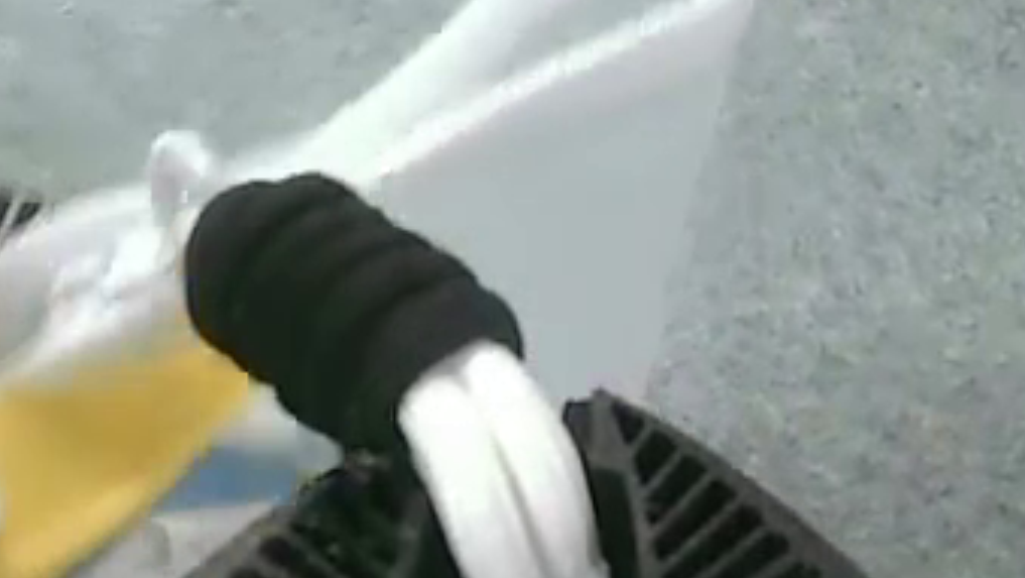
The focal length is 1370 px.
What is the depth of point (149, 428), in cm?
16.8
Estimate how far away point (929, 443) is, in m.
0.38
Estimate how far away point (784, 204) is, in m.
0.42
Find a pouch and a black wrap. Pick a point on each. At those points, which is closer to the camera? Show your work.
Pouch: at (579, 92), depth ≈ 16.8 cm
Black wrap: at (349, 301), depth ≈ 12.1 cm
Depths: 12.1 < 16.8
Answer: black wrap
